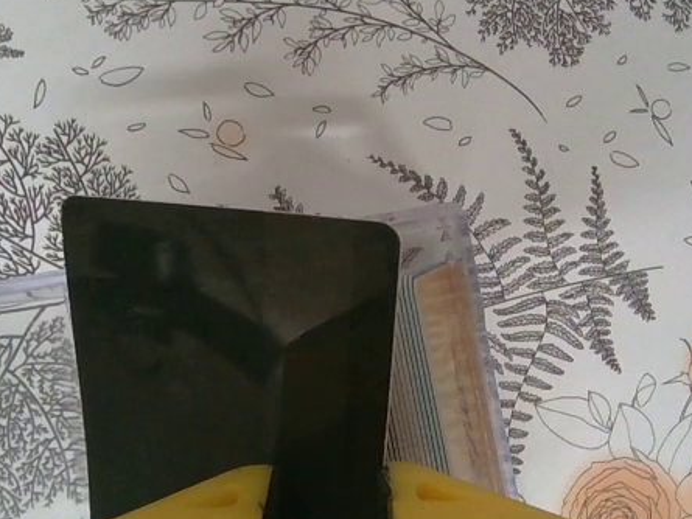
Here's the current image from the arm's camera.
[request] does the surface at 125,480 sit closer to the lens than the surface at 126,11 does
True or false?
[reply] true
[request] Estimate depth: the surface at 605,160. Reply in plain English.
[reply] The surface at 605,160 is at a depth of 0.187 m.
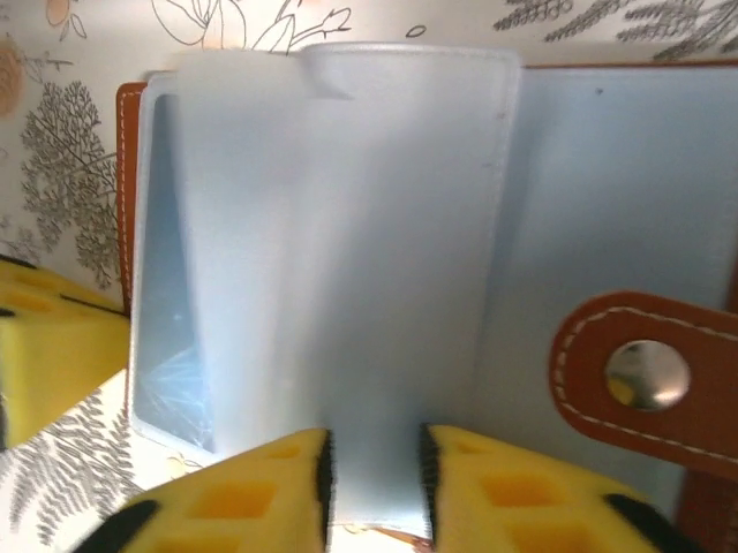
[request] does the surface at 292,366 sit closer to the lens than the surface at 168,67 does
True or false?
[reply] true
[request] Estimate depth: the surface at 603,47. Reply in plain English.
[reply] The surface at 603,47 is at a depth of 0.080 m.
